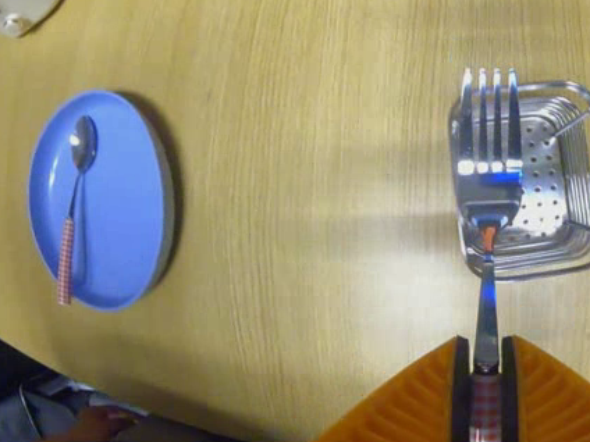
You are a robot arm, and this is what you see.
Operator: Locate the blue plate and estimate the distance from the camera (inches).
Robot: (121,210), 15.9 in
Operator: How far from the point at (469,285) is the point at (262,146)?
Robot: 7.6 in
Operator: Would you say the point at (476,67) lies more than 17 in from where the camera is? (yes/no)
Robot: no
